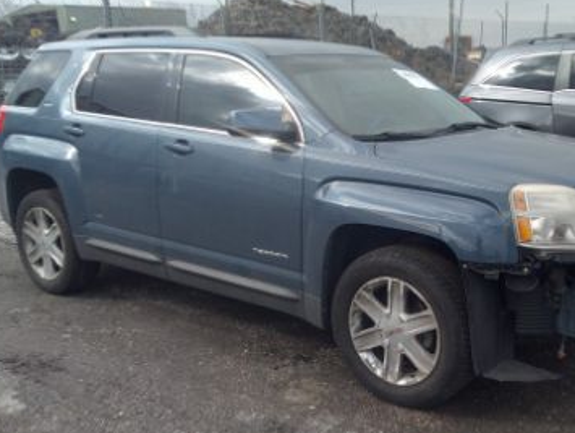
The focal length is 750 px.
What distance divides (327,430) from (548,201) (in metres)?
1.41

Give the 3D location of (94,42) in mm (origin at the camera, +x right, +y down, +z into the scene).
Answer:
(-1302, -1182, 5277)

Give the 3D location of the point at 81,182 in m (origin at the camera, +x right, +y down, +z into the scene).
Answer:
(-1.32, -0.22, 5.01)

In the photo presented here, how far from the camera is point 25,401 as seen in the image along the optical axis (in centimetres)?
381

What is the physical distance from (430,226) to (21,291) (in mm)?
3441

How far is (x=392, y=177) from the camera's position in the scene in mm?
3440

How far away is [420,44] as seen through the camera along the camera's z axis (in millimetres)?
22497

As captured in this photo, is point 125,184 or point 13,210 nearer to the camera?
point 125,184

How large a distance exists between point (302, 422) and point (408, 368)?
21.9 inches

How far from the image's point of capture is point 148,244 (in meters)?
4.66

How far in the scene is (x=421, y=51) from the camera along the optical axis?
75.8 ft

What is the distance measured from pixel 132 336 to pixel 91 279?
3.36ft

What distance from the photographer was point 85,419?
3.60m

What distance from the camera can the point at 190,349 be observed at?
4.35 metres

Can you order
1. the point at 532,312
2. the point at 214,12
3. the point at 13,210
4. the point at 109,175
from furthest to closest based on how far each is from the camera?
the point at 214,12 > the point at 13,210 > the point at 109,175 > the point at 532,312

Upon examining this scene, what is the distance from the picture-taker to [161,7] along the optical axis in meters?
21.2

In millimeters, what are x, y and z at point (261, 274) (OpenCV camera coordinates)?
(-134, 313, 4043)

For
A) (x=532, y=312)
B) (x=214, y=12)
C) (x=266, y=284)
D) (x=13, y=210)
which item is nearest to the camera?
(x=532, y=312)

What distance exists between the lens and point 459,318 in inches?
126

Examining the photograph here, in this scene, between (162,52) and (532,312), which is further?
(162,52)

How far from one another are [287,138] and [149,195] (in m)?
1.13

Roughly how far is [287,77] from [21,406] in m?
2.13

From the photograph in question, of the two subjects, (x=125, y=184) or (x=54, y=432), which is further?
(x=125, y=184)
